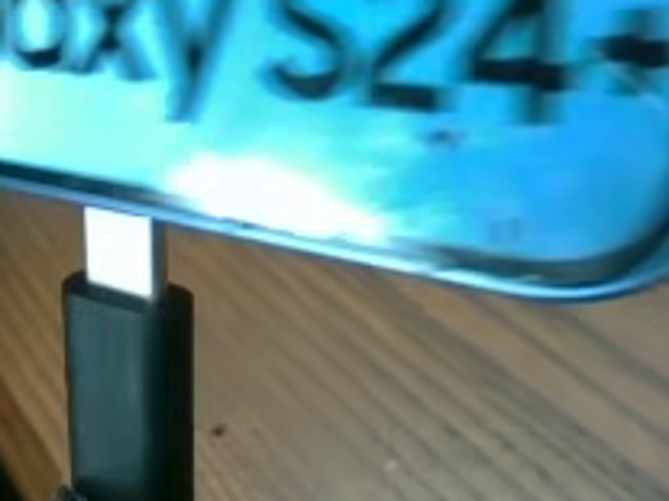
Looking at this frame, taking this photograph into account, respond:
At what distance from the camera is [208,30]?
0.228 ft

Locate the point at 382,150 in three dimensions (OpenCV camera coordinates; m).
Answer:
(0.003, -0.006, 0.065)

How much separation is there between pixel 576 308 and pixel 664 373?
24 millimetres

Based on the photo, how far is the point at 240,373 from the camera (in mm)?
325

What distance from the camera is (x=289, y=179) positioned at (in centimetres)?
6.8

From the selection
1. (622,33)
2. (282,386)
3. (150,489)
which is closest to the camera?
(622,33)

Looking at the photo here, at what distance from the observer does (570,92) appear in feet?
0.193

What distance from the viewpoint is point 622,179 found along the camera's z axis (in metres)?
0.059

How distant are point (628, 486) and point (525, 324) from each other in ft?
0.144

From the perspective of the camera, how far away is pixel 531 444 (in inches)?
10.83

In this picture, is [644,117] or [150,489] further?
[150,489]

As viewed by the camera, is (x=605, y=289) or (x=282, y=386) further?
(x=282, y=386)

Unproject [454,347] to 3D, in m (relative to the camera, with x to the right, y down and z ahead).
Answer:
(0.030, 0.025, 0.287)

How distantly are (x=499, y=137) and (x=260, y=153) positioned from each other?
16 mm

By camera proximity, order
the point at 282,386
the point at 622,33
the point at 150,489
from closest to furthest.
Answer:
1. the point at 622,33
2. the point at 150,489
3. the point at 282,386

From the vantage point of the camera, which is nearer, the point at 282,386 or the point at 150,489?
the point at 150,489

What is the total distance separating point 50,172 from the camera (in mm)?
79

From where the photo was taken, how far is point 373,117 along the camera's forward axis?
6.5 centimetres

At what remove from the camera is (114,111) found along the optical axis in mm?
75

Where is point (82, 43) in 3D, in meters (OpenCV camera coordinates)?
(-0.019, -0.015, 0.075)
